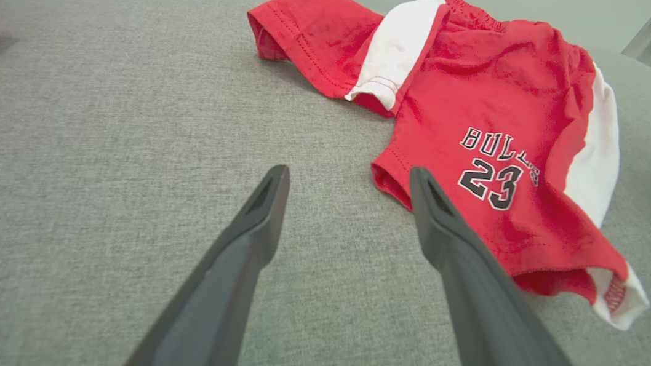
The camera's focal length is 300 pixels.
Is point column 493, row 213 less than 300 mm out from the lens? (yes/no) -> Yes
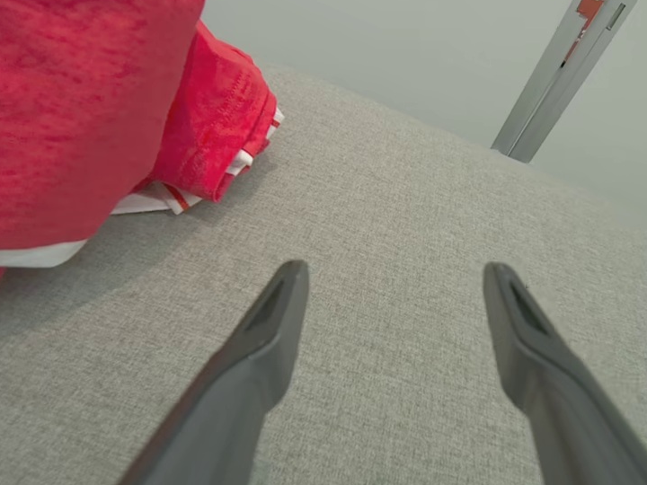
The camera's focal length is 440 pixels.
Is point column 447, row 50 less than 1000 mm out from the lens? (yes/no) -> Yes
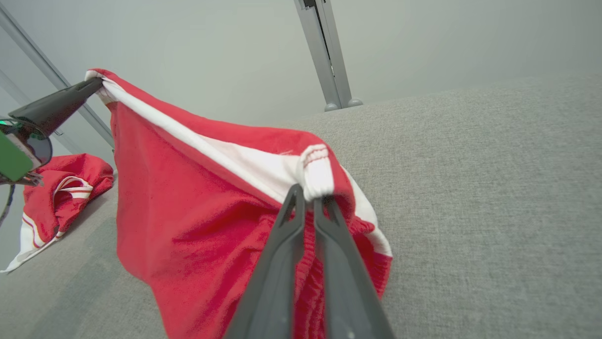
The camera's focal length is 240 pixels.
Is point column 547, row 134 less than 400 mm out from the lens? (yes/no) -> Yes
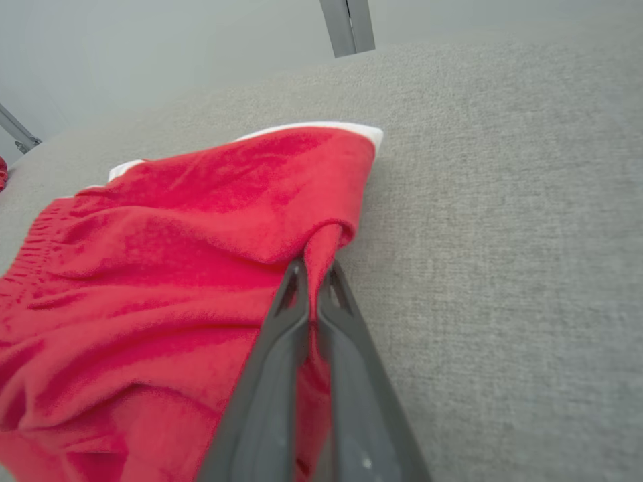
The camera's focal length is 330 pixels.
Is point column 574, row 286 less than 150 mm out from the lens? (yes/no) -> Yes
